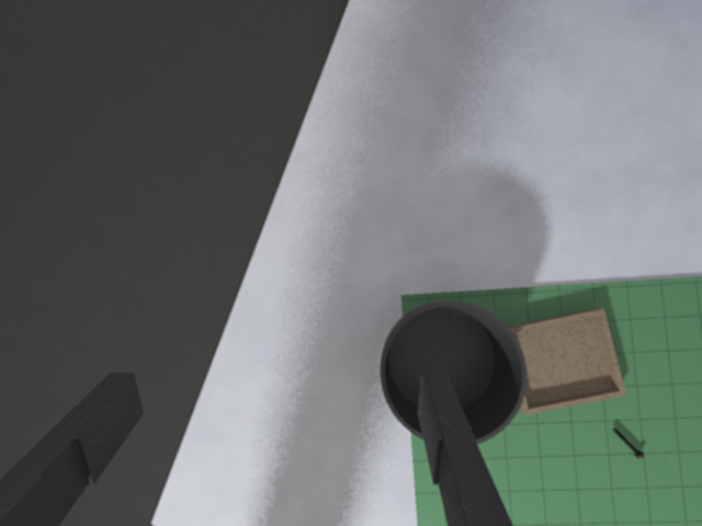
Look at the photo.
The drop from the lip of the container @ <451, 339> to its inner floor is 5.8 cm.
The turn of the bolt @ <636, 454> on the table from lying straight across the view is 46 degrees.
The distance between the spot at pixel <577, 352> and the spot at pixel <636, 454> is 10.2 cm.
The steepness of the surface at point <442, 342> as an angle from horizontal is 0 degrees.
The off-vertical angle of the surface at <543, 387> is 90 degrees.
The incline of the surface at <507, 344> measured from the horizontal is 87 degrees.
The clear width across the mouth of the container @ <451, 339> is 10.6 cm.
